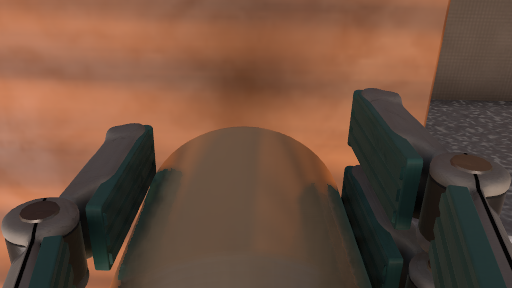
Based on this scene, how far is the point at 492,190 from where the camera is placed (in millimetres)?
83

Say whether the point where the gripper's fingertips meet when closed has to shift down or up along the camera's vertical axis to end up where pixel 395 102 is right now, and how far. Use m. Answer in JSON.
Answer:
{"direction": "up", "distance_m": 0.021}

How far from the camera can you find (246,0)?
0.218 meters

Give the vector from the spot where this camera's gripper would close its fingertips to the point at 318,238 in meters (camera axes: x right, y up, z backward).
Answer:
(0.015, -0.011, 0.035)

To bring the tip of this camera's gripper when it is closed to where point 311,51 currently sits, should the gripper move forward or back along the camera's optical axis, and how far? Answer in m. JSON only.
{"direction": "forward", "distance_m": 0.098}

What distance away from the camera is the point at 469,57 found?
0.656 m

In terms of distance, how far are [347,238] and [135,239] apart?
5.0 centimetres

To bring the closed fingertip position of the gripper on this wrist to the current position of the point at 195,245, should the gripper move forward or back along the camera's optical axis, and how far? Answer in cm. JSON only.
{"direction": "back", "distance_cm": 4.3}

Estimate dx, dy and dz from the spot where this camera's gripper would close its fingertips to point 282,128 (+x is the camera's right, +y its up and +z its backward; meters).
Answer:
(0.016, 0.018, -0.117)

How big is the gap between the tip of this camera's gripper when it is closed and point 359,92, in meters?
0.041

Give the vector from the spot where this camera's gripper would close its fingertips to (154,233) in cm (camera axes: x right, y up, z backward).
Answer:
(-2.1, -1.0, 3.1)

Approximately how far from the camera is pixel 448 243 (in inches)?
2.97

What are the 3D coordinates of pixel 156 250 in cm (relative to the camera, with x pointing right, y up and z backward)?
(-2.0, -2.2, -9.1)

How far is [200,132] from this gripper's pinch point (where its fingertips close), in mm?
122

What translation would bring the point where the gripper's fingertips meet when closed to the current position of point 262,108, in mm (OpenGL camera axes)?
(5, 29, -112)

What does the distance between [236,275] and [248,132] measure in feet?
0.199

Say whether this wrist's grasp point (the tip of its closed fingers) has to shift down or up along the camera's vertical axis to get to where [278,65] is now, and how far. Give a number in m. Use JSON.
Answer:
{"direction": "up", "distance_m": 0.050}

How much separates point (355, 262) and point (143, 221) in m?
0.052

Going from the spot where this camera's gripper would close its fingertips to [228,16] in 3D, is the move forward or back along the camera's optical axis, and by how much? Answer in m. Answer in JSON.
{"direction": "forward", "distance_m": 0.091}

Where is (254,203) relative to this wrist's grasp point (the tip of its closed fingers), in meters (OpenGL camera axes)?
(0.001, -0.004, 0.031)
